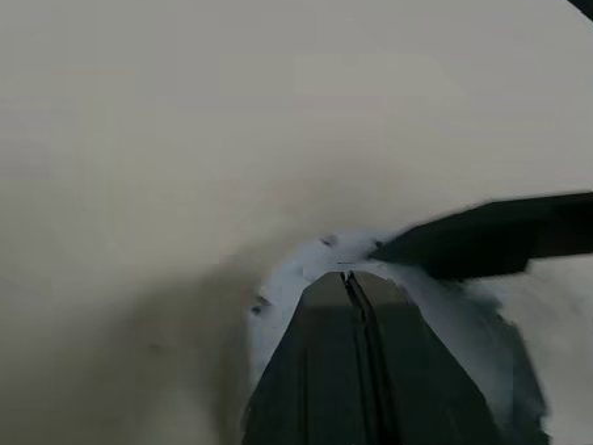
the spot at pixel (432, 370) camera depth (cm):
6
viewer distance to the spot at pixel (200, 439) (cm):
14
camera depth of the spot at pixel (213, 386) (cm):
15
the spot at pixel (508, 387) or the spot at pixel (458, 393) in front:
spot at pixel (458, 393)
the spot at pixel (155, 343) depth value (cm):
15
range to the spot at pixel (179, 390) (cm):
14
